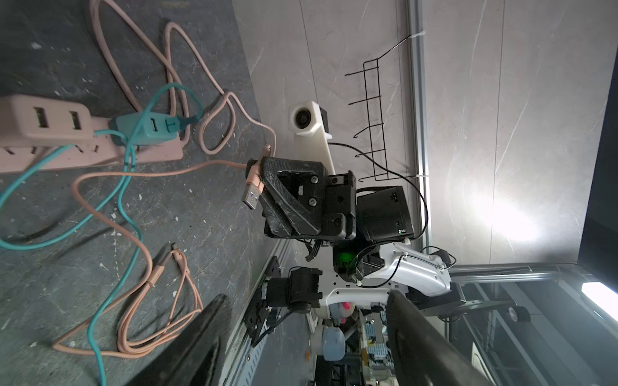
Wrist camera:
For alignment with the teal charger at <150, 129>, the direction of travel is left.
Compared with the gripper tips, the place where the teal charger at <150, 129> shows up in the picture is higher.
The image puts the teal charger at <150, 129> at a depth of 21.7 centimeters.
